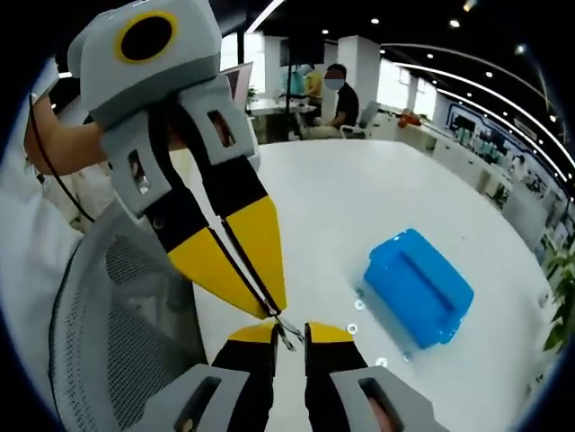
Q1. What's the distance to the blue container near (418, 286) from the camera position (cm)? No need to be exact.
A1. About 25 cm from the camera.

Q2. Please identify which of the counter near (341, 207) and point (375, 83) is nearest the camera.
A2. That's the counter near (341, 207).

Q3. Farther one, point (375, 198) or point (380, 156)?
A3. Farther: point (380, 156)

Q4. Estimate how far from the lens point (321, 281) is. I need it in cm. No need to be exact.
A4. It's 27 cm away.

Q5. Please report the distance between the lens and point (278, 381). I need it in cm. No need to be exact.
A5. Estimated at 16 cm.

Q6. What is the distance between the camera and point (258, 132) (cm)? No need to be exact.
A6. Looks like 265 cm.

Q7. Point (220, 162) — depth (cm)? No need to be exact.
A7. The camera is 7 cm from point (220, 162).

